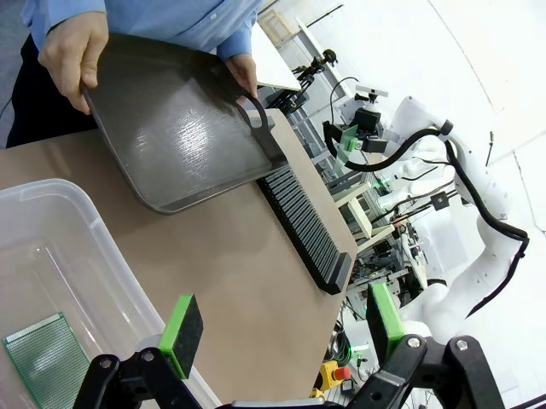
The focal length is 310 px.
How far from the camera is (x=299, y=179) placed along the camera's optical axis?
36.10 inches

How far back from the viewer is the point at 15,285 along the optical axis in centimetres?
22.6

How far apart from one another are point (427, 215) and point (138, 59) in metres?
2.643

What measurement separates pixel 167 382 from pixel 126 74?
1.482 feet

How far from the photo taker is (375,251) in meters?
3.120

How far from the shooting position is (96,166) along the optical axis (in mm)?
375

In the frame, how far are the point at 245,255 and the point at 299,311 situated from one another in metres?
0.180

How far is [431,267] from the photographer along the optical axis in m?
2.477

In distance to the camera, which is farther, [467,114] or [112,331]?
[467,114]

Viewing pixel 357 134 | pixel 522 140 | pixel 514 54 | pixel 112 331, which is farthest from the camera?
pixel 522 140

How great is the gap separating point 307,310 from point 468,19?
436.1cm

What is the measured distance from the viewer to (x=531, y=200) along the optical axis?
339.9 centimetres

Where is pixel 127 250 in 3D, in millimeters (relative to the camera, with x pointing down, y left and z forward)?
(53, 188, 368)

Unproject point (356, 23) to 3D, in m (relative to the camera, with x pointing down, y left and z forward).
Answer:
(-2.475, -1.107, 3.503)

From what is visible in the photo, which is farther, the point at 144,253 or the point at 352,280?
the point at 352,280

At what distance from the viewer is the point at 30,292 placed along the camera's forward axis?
0.237 metres

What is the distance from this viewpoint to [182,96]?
0.506 m

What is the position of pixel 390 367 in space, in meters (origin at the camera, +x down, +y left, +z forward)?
(0.052, -0.038, 0.087)

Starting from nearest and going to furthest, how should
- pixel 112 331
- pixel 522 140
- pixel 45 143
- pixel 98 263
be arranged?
pixel 98 263 < pixel 112 331 < pixel 45 143 < pixel 522 140

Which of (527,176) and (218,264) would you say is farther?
(527,176)

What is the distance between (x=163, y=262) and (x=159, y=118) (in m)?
0.213

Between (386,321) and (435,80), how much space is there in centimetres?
429.3

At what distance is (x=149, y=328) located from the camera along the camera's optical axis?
25.0cm
